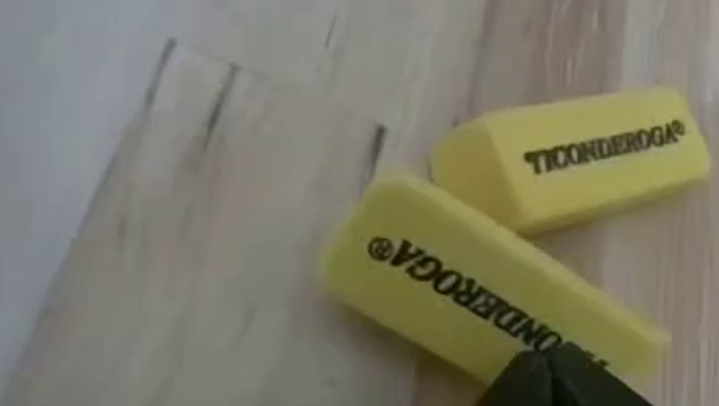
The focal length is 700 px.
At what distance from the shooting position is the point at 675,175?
0.447 feet

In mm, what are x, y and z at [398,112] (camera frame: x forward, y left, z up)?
(134, -8, 17)

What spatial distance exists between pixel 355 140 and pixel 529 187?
0.106ft

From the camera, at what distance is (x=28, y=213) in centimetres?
10.8

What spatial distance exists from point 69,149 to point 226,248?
1.05 inches

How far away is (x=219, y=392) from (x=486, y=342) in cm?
4.1

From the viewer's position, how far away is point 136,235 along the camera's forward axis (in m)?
0.111

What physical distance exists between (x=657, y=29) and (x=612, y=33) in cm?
1.6

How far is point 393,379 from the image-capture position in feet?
0.370

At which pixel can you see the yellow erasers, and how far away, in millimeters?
(488, 291), 107 millimeters

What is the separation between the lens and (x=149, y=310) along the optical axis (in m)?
0.107

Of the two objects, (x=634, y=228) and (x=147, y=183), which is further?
(x=634, y=228)

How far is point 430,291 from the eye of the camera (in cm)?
10.7

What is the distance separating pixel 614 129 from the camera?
135mm

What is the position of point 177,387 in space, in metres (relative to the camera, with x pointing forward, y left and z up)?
(0.103, 0.025, -0.026)

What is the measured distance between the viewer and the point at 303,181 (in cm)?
12.2

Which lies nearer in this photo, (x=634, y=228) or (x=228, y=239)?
(x=228, y=239)
